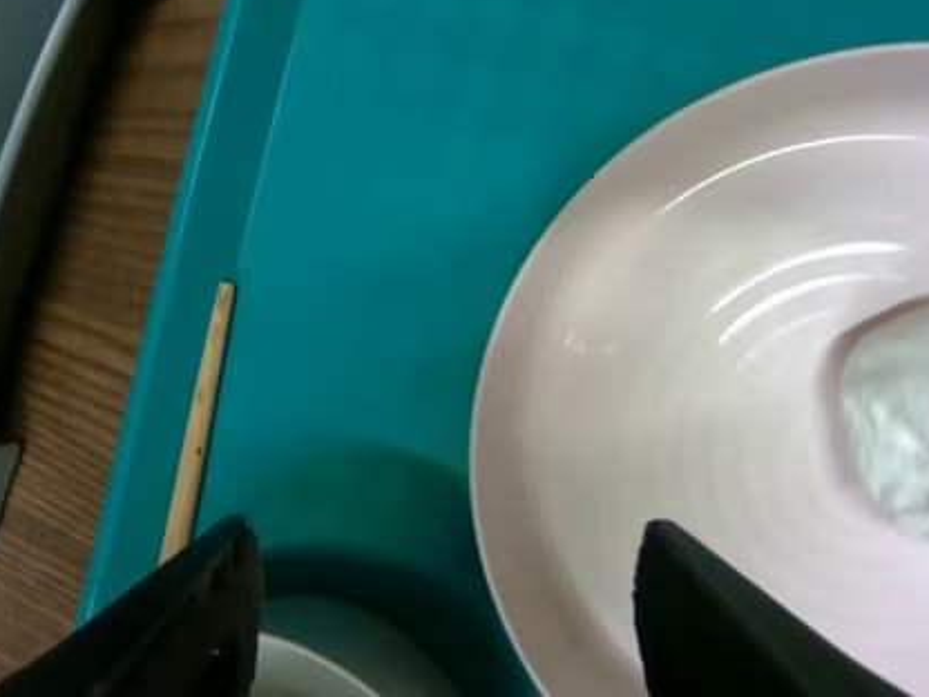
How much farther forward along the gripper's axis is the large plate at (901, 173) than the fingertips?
I'd say 8.4 cm.

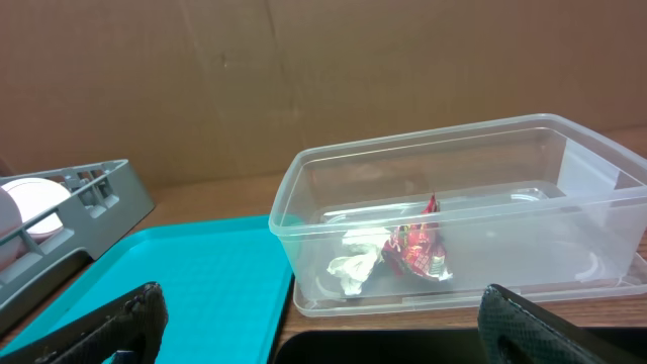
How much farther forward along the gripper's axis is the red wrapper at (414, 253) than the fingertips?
I'd say 15.9 cm.

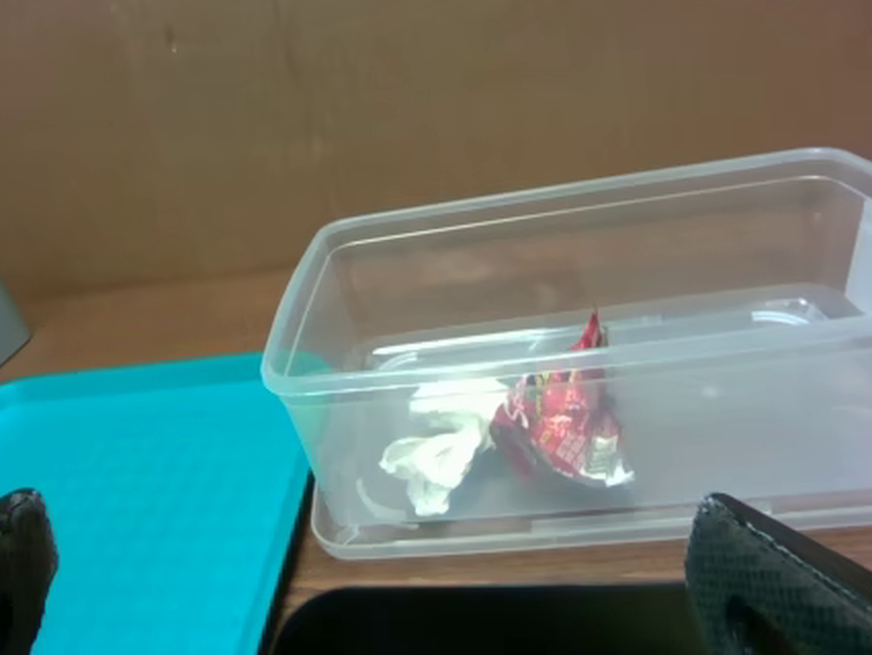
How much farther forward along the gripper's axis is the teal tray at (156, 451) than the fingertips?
I'd say 27.2 cm.

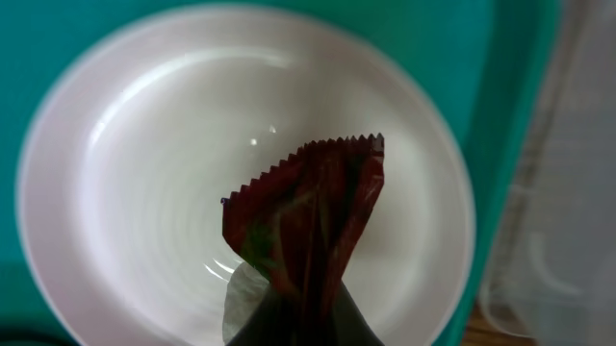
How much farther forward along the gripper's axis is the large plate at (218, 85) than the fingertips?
I'd say 4.9 cm.

